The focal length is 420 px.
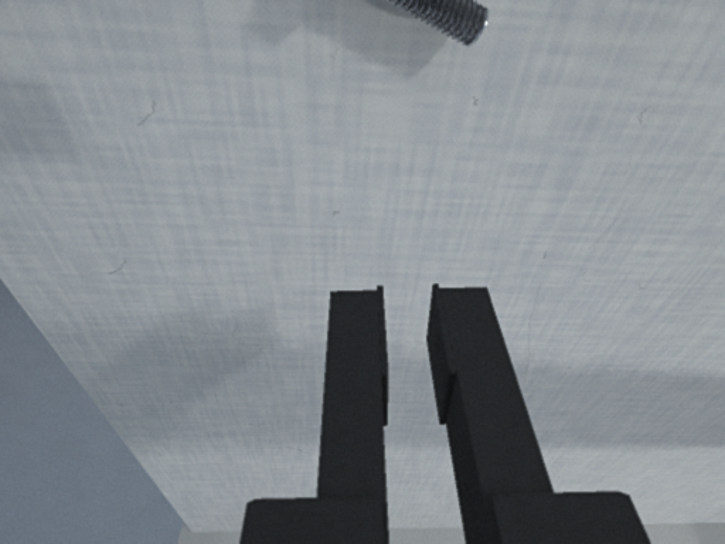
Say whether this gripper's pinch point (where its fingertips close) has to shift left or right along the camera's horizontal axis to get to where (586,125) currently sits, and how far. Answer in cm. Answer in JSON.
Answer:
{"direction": "right", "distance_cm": 6.2}

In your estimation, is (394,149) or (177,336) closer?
(394,149)

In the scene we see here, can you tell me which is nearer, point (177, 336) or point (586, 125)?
point (586, 125)

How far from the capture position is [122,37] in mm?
116

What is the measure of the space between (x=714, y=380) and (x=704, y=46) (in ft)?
0.717

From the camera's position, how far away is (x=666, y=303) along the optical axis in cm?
20.3

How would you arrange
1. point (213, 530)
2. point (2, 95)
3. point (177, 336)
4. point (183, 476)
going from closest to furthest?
point (2, 95) → point (177, 336) → point (183, 476) → point (213, 530)

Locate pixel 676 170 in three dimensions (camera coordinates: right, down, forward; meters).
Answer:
(0.113, -0.037, 0.151)

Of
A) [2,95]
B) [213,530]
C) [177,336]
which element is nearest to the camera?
[2,95]

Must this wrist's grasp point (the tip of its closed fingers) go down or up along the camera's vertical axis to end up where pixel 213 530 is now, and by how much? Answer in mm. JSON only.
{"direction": "down", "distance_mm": 255}

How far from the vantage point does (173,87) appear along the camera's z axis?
125 mm

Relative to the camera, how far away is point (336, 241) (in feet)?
0.554

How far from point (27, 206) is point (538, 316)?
22.1 cm

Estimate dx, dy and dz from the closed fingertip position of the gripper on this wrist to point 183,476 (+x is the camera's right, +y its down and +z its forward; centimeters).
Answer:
(-15.3, 15.0, 21.6)

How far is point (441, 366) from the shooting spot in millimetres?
97

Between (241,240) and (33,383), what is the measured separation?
1995 mm

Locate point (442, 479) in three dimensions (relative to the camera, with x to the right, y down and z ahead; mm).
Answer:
(67, 175, 353)

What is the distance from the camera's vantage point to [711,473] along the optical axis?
1.193 ft

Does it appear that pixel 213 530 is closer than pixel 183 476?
No

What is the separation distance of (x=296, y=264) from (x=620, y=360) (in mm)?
191

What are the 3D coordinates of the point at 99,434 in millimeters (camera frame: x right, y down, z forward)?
(-1235, 762, 1966)

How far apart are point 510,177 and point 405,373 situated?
0.425 ft

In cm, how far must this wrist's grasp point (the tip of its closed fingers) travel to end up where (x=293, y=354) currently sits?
12.3

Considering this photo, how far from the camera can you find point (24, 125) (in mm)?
132

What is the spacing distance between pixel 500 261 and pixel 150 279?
0.151 meters

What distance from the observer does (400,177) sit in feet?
0.490

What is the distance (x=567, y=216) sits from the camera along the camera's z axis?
0.164 metres
